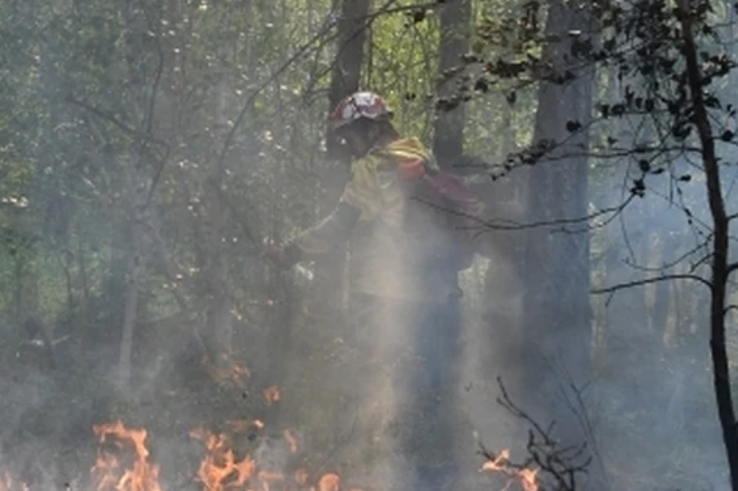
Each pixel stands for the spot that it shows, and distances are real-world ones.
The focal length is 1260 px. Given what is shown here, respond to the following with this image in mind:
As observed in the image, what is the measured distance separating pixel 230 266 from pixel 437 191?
5310 mm

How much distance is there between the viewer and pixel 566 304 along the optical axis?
10249mm

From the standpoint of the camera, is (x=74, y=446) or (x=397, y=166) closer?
(x=397, y=166)

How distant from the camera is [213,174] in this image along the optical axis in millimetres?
13191

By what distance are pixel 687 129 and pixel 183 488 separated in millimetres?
7520

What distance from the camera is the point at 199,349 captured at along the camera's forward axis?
49.0 ft

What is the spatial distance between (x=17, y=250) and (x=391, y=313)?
28.8ft

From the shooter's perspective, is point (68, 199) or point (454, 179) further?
point (68, 199)

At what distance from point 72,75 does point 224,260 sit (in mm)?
2899

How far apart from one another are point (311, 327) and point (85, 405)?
2762mm

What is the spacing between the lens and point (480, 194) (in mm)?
11941

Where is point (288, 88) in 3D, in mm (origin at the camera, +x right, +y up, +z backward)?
(-1079, 2105, -16825)

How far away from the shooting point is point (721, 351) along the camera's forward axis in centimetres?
560

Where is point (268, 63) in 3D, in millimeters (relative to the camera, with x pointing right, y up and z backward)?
(-1253, 2264, -15582)

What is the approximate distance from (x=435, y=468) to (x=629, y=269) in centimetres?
886

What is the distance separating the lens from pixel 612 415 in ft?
48.9

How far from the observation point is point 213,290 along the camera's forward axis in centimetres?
1458

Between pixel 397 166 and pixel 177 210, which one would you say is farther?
pixel 177 210

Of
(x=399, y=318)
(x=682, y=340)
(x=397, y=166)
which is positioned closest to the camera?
(x=397, y=166)

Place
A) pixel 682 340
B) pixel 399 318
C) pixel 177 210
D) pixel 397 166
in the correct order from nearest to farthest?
pixel 397 166 → pixel 399 318 → pixel 177 210 → pixel 682 340

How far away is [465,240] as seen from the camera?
446 inches

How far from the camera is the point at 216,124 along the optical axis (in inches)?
562

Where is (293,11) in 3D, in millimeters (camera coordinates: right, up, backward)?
(-1046, 3228, -17296)
